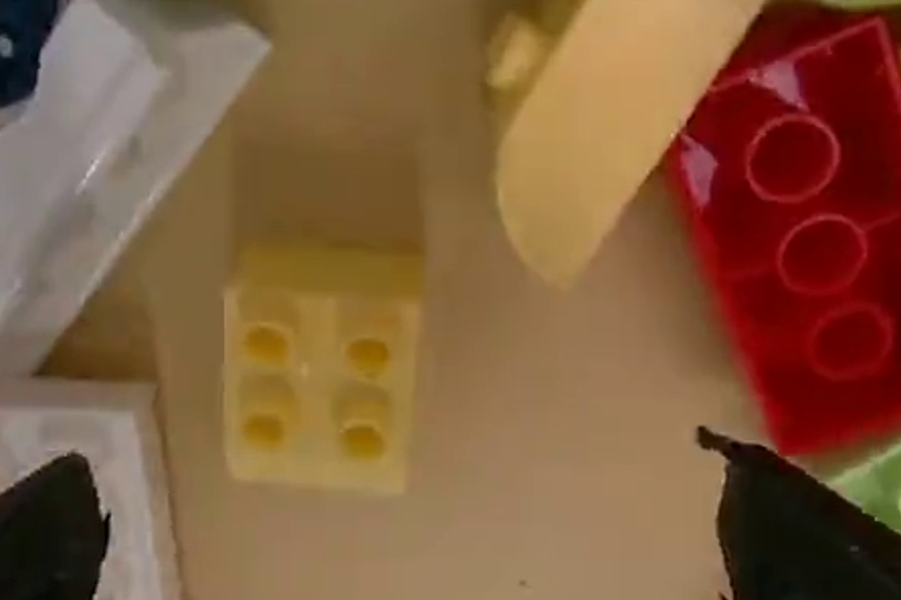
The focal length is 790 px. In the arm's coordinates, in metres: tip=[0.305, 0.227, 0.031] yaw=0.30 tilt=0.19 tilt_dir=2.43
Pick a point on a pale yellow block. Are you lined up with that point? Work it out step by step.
Pale yellow block: at (598, 77)
Spot straight below the gripper: (439, 305)
Error right in the image ≈ 0.022 m
Error up in the image ≈ 0.047 m
Image right, in the arm's axes = (cos(yaw), sin(yaw)) = (cos(0.30), sin(0.30)) = (0.955, 0.296)
Image up, in the arm's axes = (-sin(yaw), cos(yaw)) = (-0.296, 0.955)
Move = error right · image right + error up · image up = 0.022 · (0.955, 0.296) + 0.047 · (-0.296, 0.955) = (0.007, 0.051) m
New position = tip + move = (0.305, 0.227) + (0.007, 0.051) = (0.312, 0.278) m
Length of the move = √(0.007² + 0.051²) = 0.051 m
Lined up (within 0.02 m)? 0.051 ≥ 0.02, so no
